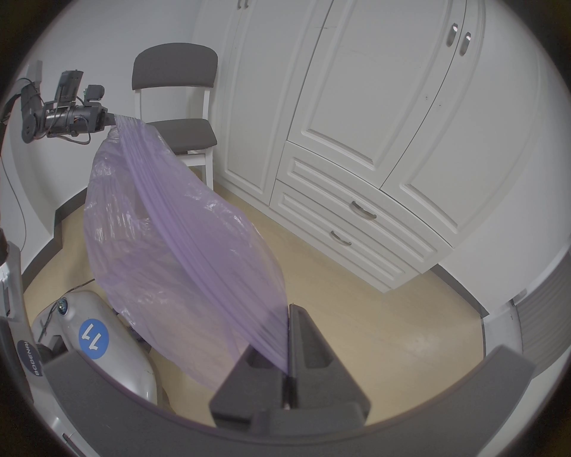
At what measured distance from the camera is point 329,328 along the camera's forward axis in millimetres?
552

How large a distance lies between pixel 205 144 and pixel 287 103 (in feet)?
1.086

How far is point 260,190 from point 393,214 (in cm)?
62.8

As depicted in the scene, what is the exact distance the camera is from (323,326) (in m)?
0.555

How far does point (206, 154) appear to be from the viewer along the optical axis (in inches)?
17.92

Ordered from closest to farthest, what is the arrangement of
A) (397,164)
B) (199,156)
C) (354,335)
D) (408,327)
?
(397,164)
(199,156)
(354,335)
(408,327)

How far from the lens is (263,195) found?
80.2 cm

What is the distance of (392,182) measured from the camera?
0.446 metres

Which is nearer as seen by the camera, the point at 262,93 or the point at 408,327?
the point at 262,93

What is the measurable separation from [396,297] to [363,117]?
0.919 meters

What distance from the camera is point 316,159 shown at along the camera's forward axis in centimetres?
54.5

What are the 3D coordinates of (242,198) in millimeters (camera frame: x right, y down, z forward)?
(-263, -184, 917)

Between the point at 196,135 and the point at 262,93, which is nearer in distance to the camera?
the point at 196,135

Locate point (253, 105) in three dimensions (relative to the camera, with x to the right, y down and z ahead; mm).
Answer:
(-137, -522, 538)

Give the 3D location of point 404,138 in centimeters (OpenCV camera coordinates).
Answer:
(36.1, -27.4, 35.5)

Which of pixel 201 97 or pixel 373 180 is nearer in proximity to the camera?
pixel 373 180

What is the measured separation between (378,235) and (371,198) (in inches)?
6.56

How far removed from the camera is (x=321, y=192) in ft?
2.005

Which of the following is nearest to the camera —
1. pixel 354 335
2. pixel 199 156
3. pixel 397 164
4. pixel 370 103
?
pixel 370 103

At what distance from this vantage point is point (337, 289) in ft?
2.253

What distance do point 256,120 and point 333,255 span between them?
737 mm

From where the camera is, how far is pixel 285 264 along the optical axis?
2.327 feet

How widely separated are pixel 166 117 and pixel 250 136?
0.821 m
